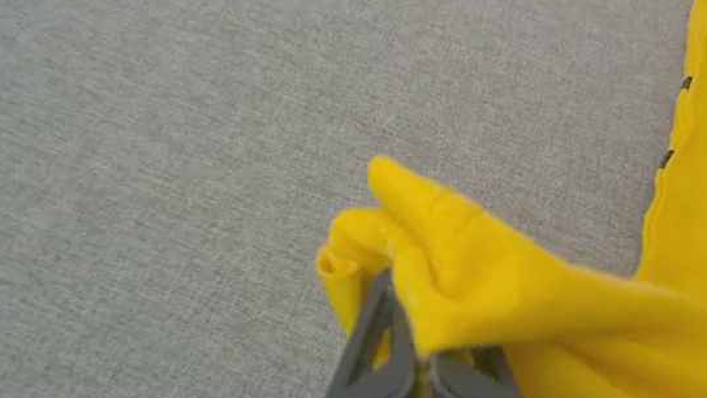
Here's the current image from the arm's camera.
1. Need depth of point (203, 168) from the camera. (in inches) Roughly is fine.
8 in
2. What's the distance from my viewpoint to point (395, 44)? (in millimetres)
226 mm
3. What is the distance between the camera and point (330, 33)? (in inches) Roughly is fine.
9 in
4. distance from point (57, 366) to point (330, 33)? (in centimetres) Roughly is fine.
13 cm
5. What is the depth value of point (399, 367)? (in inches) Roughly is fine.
3 in
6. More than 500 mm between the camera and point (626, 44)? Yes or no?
no
